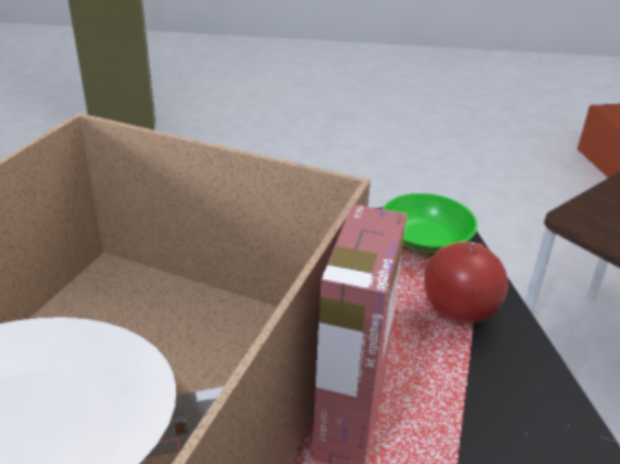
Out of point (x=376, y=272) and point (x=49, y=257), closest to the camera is point (x=376, y=272).
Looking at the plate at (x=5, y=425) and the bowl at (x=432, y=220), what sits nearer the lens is the plate.
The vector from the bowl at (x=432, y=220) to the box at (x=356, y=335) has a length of 38 cm.
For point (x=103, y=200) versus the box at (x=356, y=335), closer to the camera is the box at (x=356, y=335).
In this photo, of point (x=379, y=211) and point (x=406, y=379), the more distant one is point (x=406, y=379).
